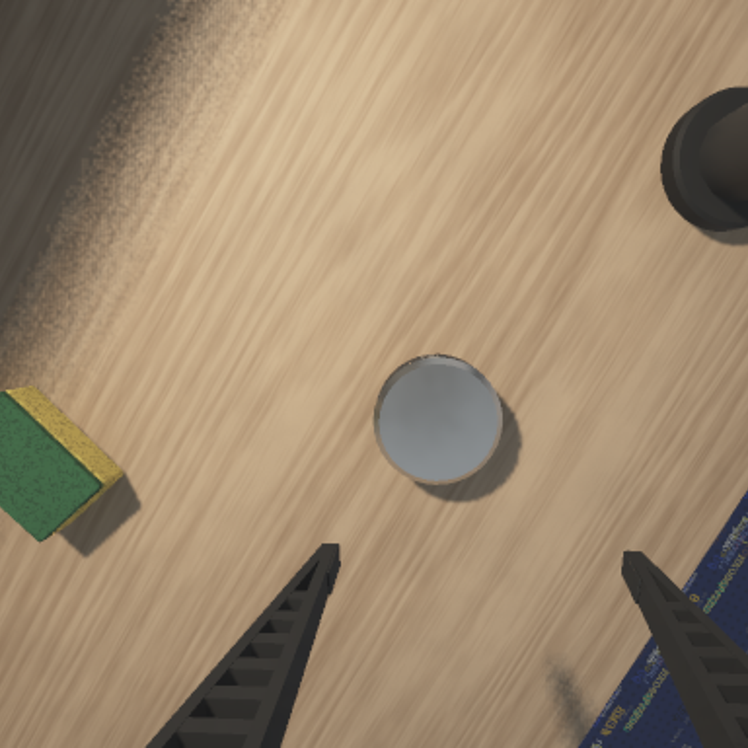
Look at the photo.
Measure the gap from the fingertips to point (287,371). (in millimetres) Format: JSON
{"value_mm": 239}
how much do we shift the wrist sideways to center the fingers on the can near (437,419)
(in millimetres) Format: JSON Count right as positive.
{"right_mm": -19}
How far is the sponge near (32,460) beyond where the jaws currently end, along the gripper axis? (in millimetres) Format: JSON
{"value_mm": 150}
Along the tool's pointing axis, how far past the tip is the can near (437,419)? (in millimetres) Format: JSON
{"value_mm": 175}
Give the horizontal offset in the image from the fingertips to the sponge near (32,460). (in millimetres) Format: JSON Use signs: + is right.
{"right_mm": -275}
